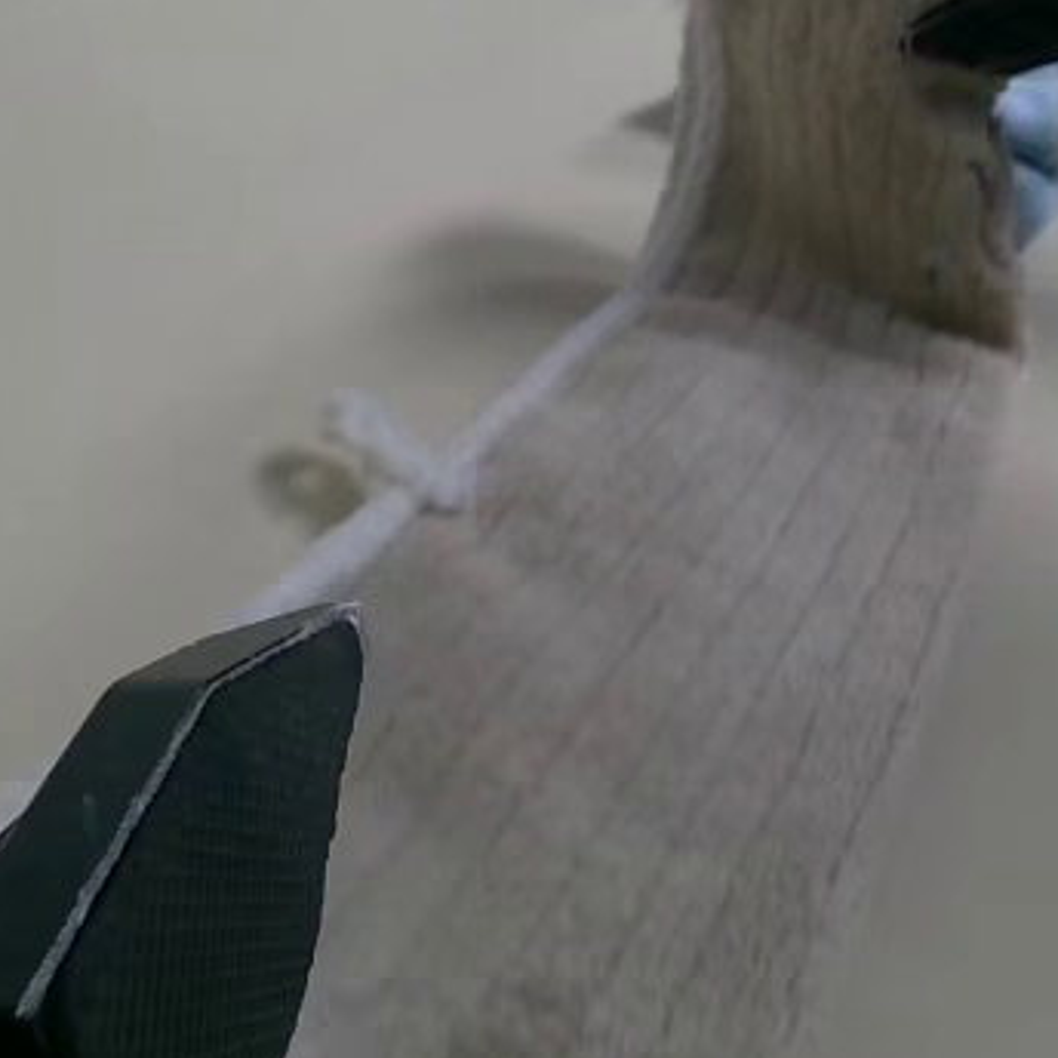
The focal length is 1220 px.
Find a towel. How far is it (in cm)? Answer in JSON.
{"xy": [736, 810], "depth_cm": 19.0}
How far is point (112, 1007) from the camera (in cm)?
6.0
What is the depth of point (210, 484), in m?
0.239
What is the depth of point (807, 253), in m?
0.353
